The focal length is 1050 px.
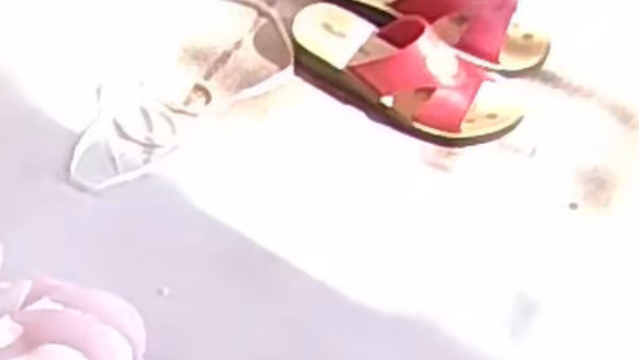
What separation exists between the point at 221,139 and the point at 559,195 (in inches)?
12.14

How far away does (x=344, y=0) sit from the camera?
1.057 m

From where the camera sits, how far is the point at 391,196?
929 mm

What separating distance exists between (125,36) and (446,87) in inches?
12.66

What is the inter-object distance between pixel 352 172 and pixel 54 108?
283 mm

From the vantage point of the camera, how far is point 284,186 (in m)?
0.930

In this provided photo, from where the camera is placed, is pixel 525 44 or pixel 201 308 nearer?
pixel 201 308

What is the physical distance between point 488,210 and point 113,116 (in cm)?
35.4

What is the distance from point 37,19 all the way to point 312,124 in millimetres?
303

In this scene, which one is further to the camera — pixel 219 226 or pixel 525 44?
pixel 525 44

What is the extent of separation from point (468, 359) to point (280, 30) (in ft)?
1.267

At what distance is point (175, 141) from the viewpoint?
37.67 inches

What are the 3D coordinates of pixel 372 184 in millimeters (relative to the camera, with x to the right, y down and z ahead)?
(47, 4, 934)

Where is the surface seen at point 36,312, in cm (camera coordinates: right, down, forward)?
(-20.2, 9.4, 73.1)

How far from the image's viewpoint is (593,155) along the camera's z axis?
0.961 metres

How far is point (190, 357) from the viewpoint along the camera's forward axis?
0.858 meters

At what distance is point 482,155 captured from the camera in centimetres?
96.9

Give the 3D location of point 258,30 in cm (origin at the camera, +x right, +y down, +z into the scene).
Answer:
(-6.0, -14.7, 104.0)

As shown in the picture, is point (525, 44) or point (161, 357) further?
point (525, 44)

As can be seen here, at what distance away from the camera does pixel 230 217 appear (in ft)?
2.996

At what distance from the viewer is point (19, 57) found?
1005mm
